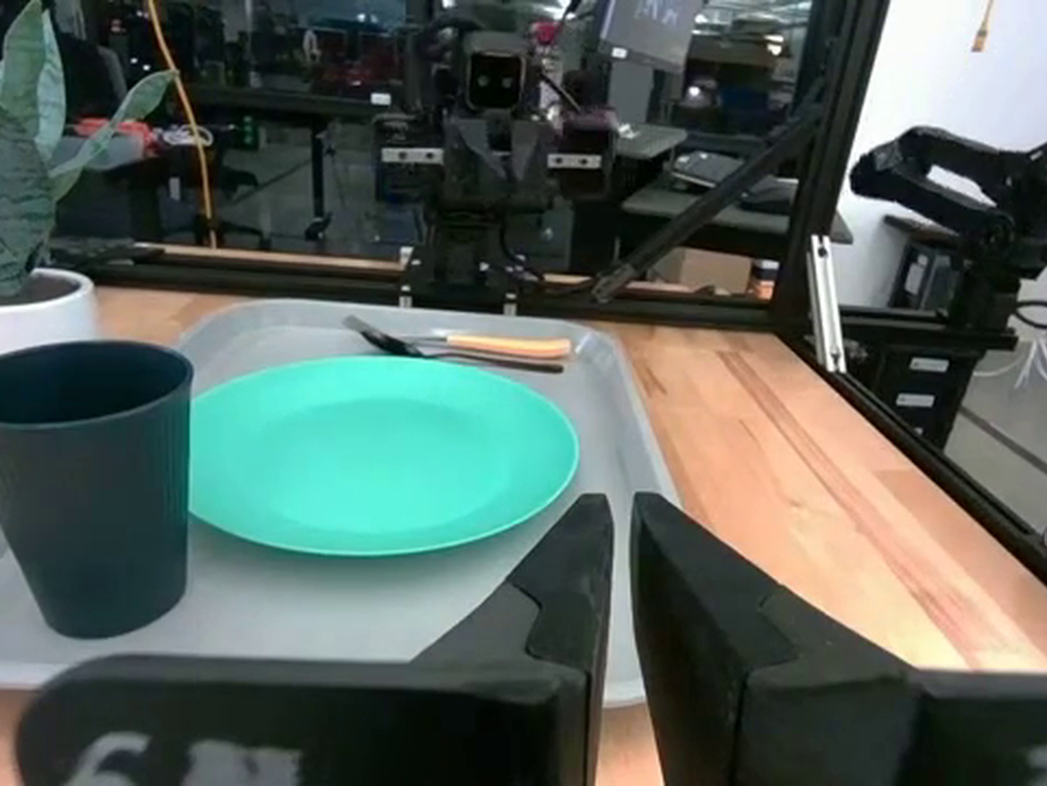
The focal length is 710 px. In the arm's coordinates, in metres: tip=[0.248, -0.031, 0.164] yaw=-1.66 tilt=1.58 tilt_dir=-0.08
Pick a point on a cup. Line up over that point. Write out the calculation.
Cup: at (88, 396)
Spot straight below the gripper: below the image
Offset right in the image ≈ -0.203 m
Offset up in the image ≈ 0.184 m
Image right, in the arm's axes = (cos(yaw), sin(yaw)) = (cos(-1.66), sin(-1.66)) = (-0.089, -0.996)
Image up, in the arm's axes = (-sin(yaw), cos(yaw)) = (0.996, -0.089)
Move = offset right × image right + offset up × image up = -0.203 × (-0.089, -0.996) + 0.184 × (0.996, -0.089) = (0.201, 0.186) m
Goal = tip + move = (0.248, -0.031) + (0.201, 0.186) = (0.449, 0.155) m
Length of the move = √(0.201² + 0.186²) = 0.274 m
Lined up before the move (within 0.02 m)? 0.274 ≥ 0.02, so no
